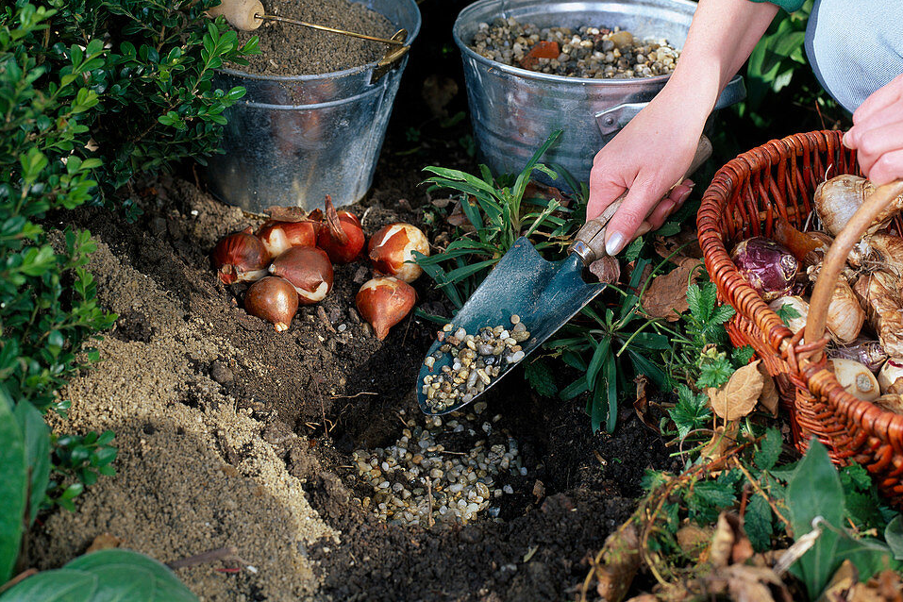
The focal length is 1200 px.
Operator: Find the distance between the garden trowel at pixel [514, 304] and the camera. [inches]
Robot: I'd say 38.2 inches.
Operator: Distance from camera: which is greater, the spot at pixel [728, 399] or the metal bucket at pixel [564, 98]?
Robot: My answer is the metal bucket at pixel [564, 98].
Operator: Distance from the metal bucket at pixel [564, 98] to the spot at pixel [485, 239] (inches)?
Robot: Around 5.6 inches, point to point.
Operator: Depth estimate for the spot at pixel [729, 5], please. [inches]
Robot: 38.1 inches from the camera.
